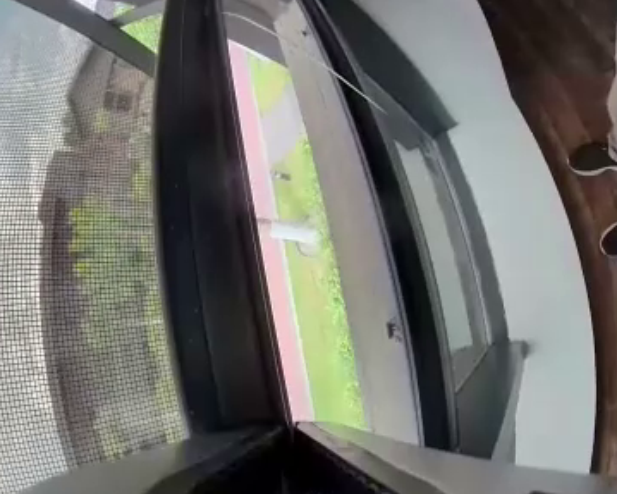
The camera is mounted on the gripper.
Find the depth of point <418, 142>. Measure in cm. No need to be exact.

Depth: 107 centimeters.

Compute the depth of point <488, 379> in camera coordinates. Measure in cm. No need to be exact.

48 centimeters.

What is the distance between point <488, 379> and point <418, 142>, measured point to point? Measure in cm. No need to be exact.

Around 94 centimeters, point to point.

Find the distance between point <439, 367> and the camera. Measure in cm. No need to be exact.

22 centimeters from the camera.

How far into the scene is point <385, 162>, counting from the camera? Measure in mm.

It's about 284 millimeters away.

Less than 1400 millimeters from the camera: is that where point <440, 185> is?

yes

